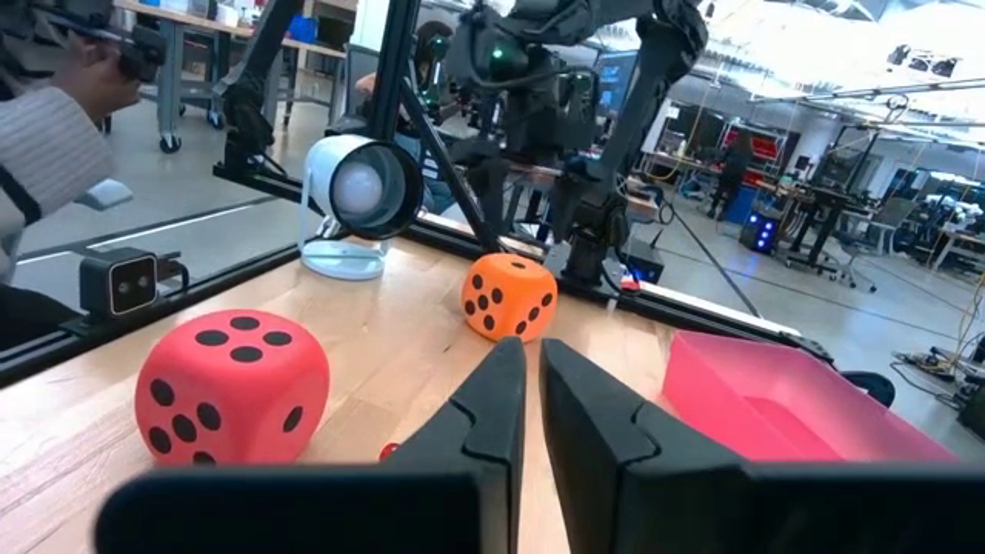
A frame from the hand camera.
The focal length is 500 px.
Trimming the picture strip by strip from its top, does the orange cube at x=508, y=287 survive longer than the red die at x=234, y=374? -> no
Suppose a cable pulls the orange cube at x=508, y=287 and the red die at x=234, y=374 toward the lens at the same speed. Does the orange cube at x=508, y=287 arrive first? -> no
Copying the photo's arrangement of the orange cube at x=508, y=287 and the red die at x=234, y=374 onto a shelf, which side would the orange cube at x=508, y=287 occupy, right or left? -> right
Copying the photo's arrangement of the red die at x=234, y=374 and the orange cube at x=508, y=287 onto a shelf, which side would the orange cube at x=508, y=287 occupy, right or left? -> right
